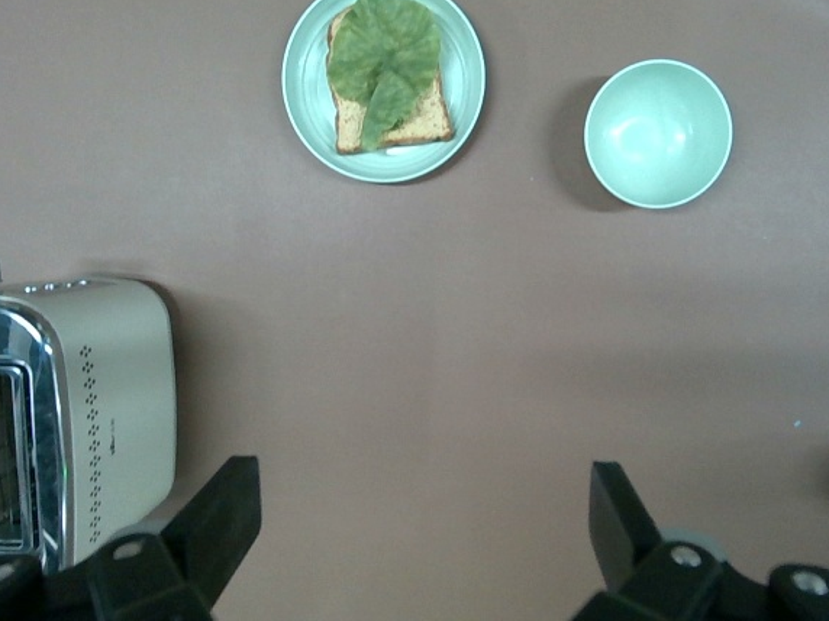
The toaster at [84, 381] lies ahead of the gripper tips, along the gripper axis, by twenty-eight centimetres.
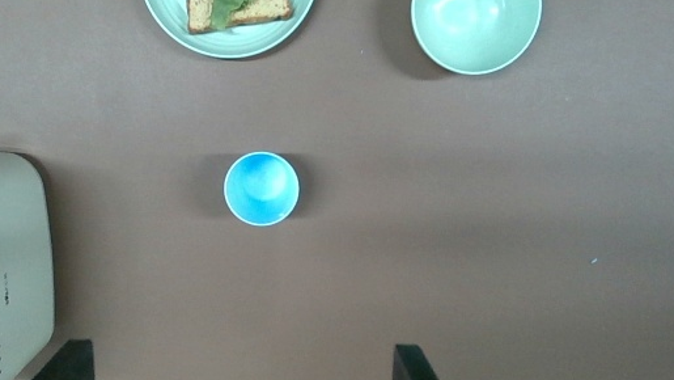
The blue cup at [262, 181] lies ahead of the gripper tips, along the gripper axis, by forty-four centimetres.
